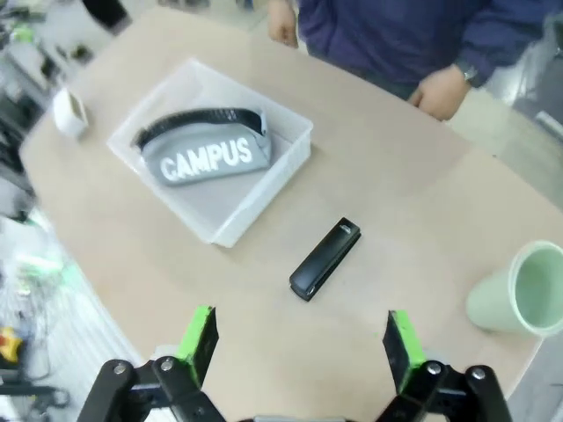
the point at (486,169) observed depth:
421 mm
the point at (347,277) depth from viewpoint:
414 mm
the point at (9,170) distance from viewpoint:
1518 mm
depth to the point at (406,182):
441 mm
the point at (365,221) depth value:
435 mm
